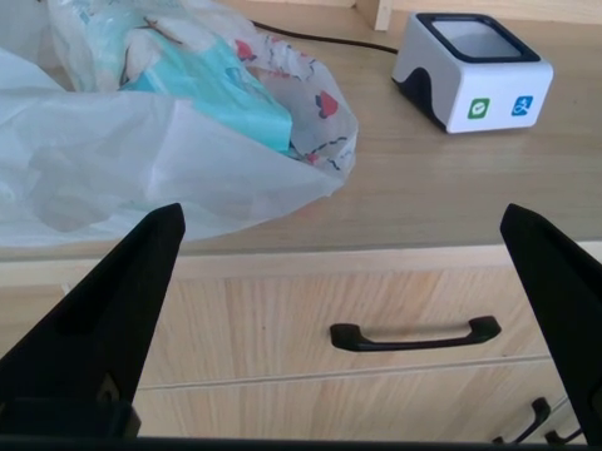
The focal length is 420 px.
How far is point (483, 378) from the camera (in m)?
0.385
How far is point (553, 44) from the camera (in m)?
0.583
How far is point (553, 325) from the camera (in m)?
0.102
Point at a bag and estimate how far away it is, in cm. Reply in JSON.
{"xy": [102, 150], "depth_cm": 15.7}
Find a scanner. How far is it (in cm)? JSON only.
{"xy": [474, 75], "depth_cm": 31.8}
